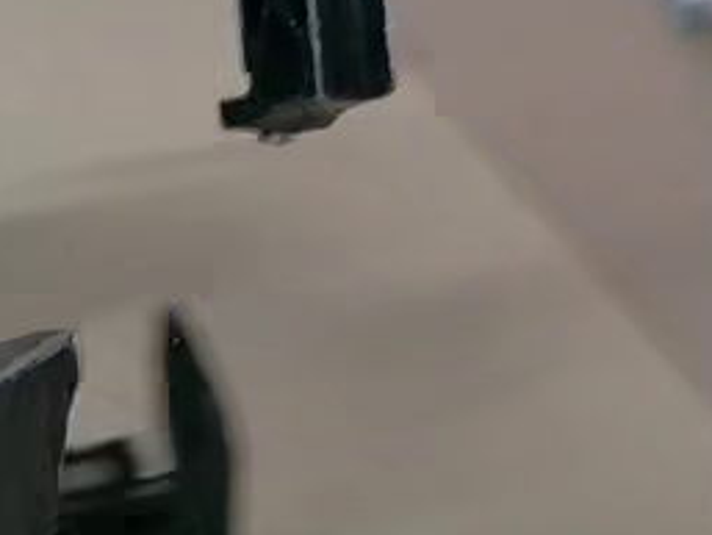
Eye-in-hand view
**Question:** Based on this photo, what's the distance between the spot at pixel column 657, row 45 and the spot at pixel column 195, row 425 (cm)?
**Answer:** ~40.9 centimetres

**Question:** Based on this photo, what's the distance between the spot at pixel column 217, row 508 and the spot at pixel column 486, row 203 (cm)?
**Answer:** ~24.0 centimetres

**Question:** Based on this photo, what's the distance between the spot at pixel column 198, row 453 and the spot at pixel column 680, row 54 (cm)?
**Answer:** ~41.0 centimetres

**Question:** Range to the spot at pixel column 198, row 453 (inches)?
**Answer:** ~9.5 inches

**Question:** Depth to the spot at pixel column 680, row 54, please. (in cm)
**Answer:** ~56.4 centimetres

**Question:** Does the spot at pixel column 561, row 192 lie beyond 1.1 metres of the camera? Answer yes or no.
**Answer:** no

